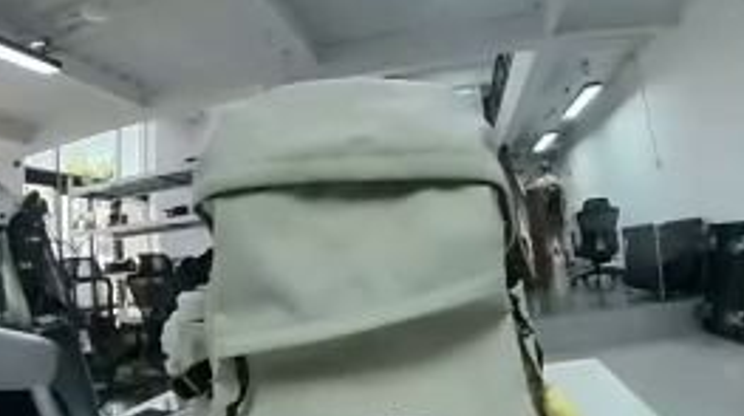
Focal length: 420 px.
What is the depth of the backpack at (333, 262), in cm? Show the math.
True size: about 23.4 cm
Edges: (210, 270), (504, 253)
Apparent size = sqrt((504 - 210)^2 + (270 - 253)^2) = 294 px
Depth = focal length * true size / apparent size = 420 * 23.4 / 294 = 33.4 cm
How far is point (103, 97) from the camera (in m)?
3.423
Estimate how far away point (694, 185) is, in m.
3.217
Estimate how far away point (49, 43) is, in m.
2.279
